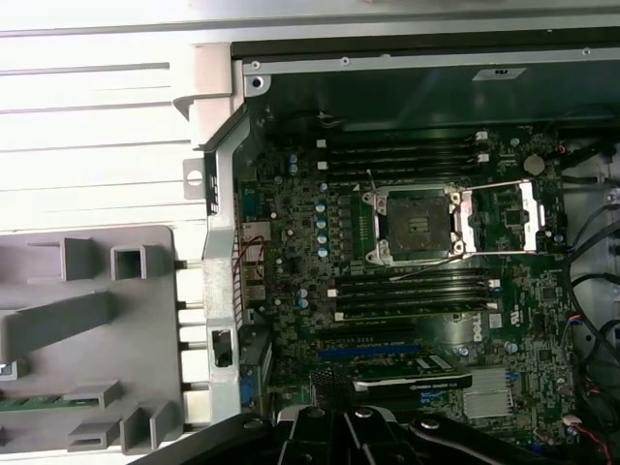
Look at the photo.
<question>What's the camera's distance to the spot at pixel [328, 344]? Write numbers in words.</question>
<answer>Three hundred fifty-five millimetres.</answer>
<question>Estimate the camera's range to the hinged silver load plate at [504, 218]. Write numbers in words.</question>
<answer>Three hundred sixty-three millimetres.</answer>
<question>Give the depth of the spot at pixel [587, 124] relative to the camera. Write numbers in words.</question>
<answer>Three hundred seventy-two millimetres.</answer>
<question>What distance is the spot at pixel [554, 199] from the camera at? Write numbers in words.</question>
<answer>Three hundred sixty-five millimetres.</answer>
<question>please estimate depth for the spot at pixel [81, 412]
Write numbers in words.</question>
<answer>Three hundred sixty-three millimetres.</answer>
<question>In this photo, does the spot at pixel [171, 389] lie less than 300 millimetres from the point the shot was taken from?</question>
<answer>No.</answer>
